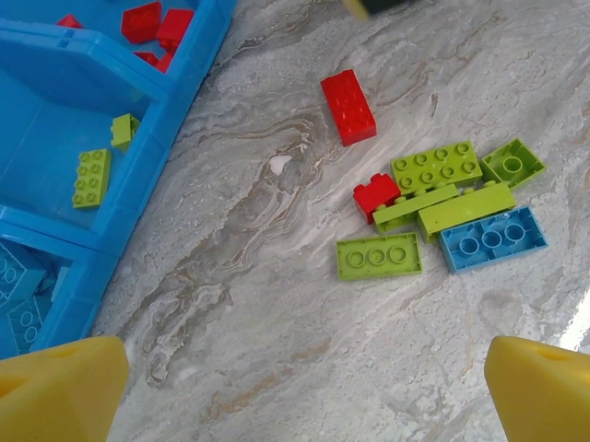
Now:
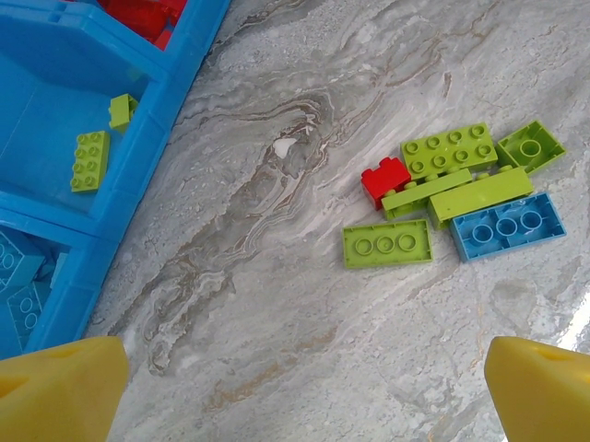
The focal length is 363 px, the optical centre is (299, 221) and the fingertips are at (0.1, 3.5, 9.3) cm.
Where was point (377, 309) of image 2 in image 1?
[370, 319]
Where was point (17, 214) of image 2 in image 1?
[21, 228]
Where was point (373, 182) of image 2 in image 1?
[365, 197]
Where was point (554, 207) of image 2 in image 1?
[536, 220]
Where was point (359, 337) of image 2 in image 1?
[352, 347]
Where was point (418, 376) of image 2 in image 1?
[410, 385]
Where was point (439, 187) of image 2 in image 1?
[427, 201]
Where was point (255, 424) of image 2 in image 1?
[252, 434]
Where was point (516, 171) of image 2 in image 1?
[500, 186]
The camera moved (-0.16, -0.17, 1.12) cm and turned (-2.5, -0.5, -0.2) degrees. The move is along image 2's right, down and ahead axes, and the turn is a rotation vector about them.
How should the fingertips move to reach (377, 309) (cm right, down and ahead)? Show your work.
In image 1: (370, 319)
Lens distortion: small
Corrected for the turn = (370, 319) rotated by (2.5, 0.5, 0.2) degrees = (372, 303)
Shift in y = 303 - 309 = -6 px, too small to triangulate
Depth by eye ≈ 27.2 cm
Right of the camera = (x - centre x) · depth / focal length = (377 - 299) · 27.2 / 363 = 5.8 cm
Down from the camera = (y - centre y) · depth / focal length = (309 - 221) · 27.2 / 363 = 6.6 cm
From the fingertips = (right, down, depth) - fingertips = (5.8, 6.6, 27.2) - (0.1, 3.5, 9.3) = (5.7, 3.1, 17.9) cm
Between the fingers? no
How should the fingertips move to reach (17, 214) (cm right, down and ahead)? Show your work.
In image 1: (21, 228)
Lens distortion: small
Corrected for the turn = (21, 228) rotated by (2.5, 0.5, 0.2) degrees = (26, 211)
Shift in x = 26 - 17 = 9 px, too small to triangulate
Depth by eye ≈ 25.3 cm
Right of the camera ≈ -20.0 cm
Down from the camera ≈ -0.5 cm
From the fingertips = (right, down, depth) - fingertips = (-20.0, -0.5, 25.3) - (0.1, 3.5, 9.3) = (-20.1, -4.0, 16.0) cm
Between the fingers? no
